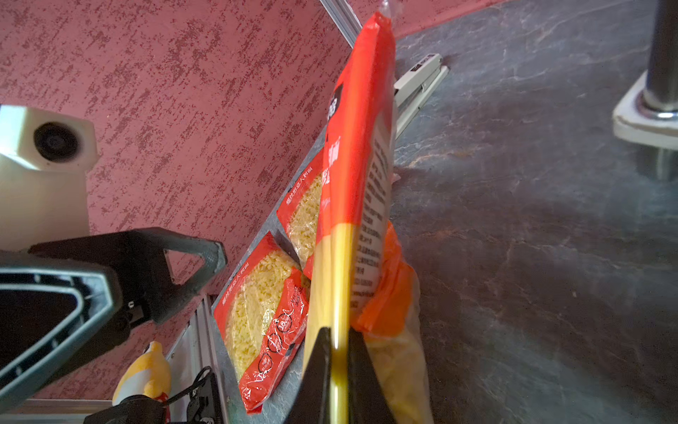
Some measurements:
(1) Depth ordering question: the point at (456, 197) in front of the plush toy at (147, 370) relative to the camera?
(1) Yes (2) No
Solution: 1
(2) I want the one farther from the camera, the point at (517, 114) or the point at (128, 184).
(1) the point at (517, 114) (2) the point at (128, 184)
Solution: 2
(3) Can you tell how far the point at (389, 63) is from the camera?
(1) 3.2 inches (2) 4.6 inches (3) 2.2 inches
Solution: 2
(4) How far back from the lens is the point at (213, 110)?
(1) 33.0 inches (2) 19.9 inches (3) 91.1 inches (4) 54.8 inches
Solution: 2
